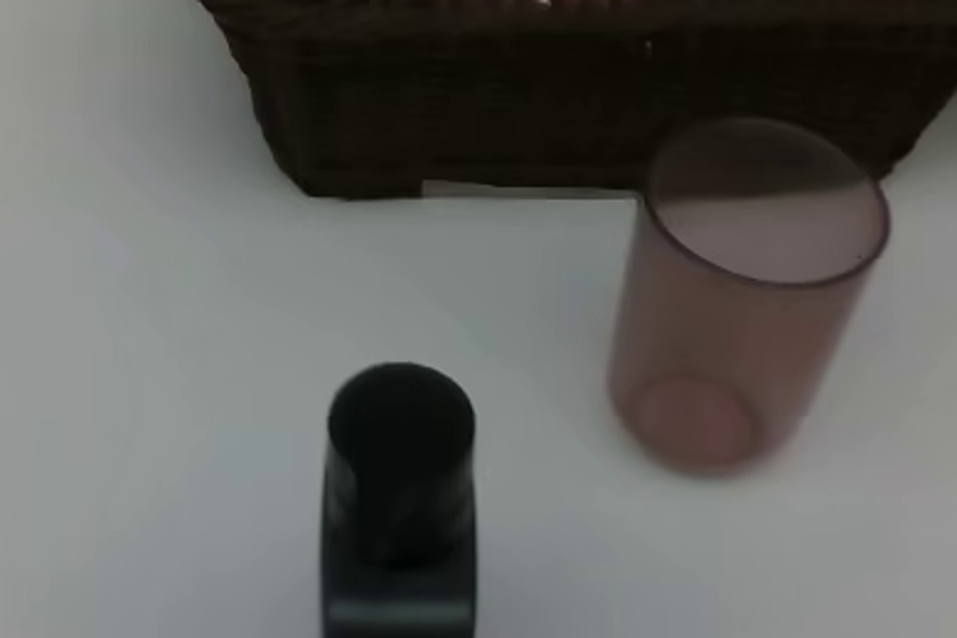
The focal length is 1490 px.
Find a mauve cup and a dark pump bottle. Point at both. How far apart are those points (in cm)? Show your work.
Mauve cup: pixel (763, 227), depth ≈ 43.3 cm
Dark pump bottle: pixel (402, 424), depth ≈ 29.5 cm
Difference in the image plane ≈ 11.7 cm
Depth difference = 43.3 − 29.5 = 13.8 cm
Total distance = √(difference in the image plane² + depth difference²) = √(11.7² + 13.8²) = 18.1 cm
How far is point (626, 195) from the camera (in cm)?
55.8
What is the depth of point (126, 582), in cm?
44.3
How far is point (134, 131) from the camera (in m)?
0.567
